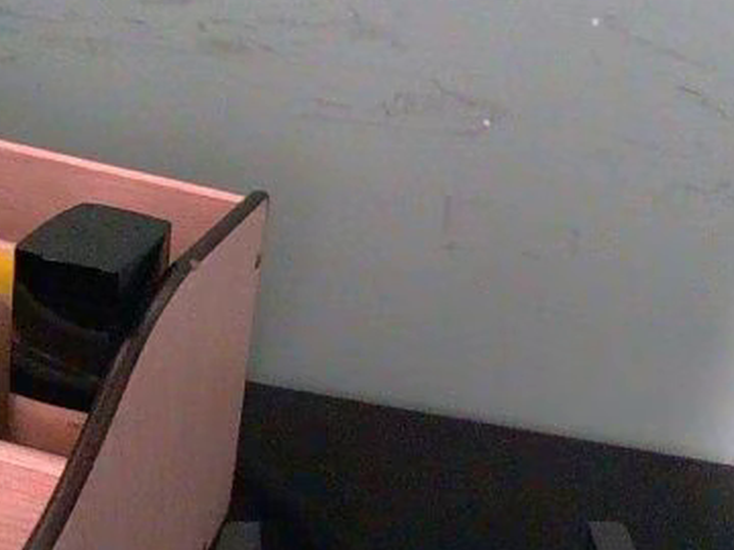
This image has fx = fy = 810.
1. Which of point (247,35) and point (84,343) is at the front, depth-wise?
point (84,343)
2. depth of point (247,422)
15.1 inches
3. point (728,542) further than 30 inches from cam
nope
